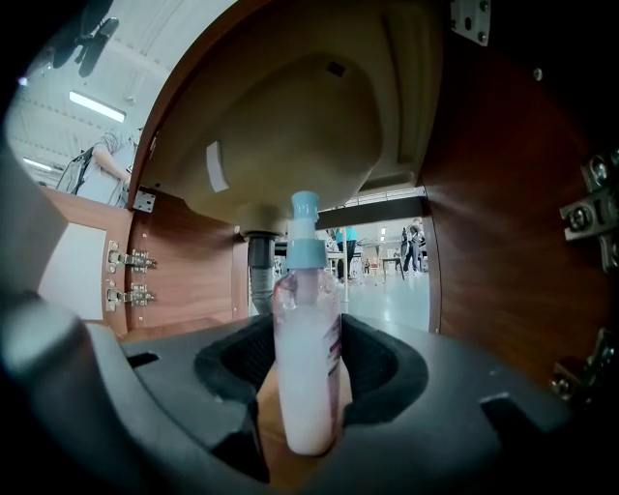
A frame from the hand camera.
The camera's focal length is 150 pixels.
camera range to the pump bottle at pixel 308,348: 0.07 metres
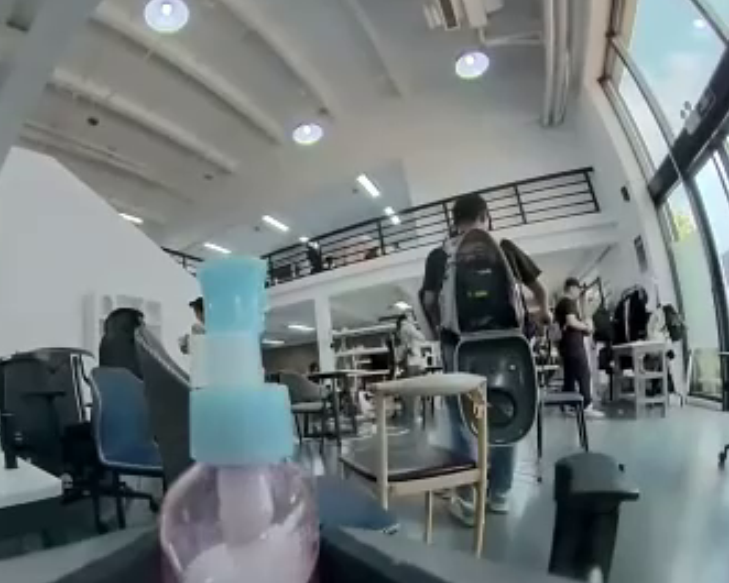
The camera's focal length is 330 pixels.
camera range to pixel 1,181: 1.92 metres
